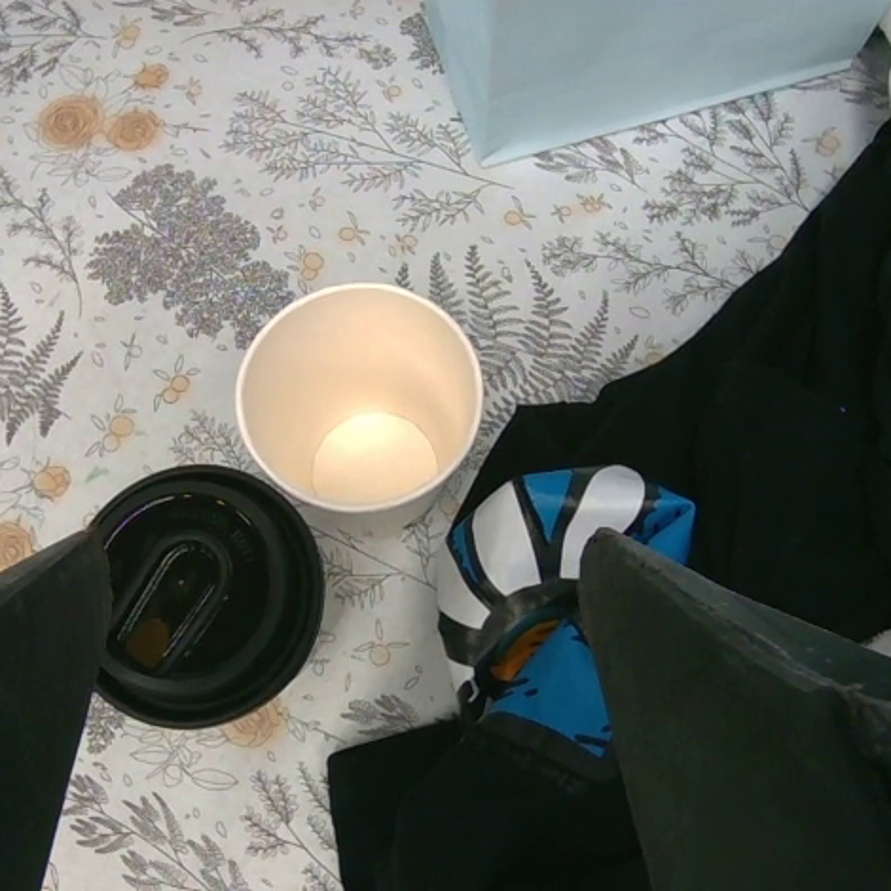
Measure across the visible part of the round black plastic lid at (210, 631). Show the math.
Physical size ≈ 8.5 cm
Edges: (205, 466), (214, 722)
Size in the image = √((214 - 205)² + (722 - 466)²) = 256 px
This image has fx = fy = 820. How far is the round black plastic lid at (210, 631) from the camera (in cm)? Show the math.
Depth = focal length × physical size / size in the image = 820 × 8.5 / 256 = 27.2 cm
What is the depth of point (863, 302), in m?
0.357
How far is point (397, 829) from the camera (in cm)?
28.6
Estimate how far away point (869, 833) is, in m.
0.066
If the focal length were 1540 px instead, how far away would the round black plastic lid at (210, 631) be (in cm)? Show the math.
Depth = focal length × physical size / size in the image = 1540 × 8.5 / 256 = 51.1 cm
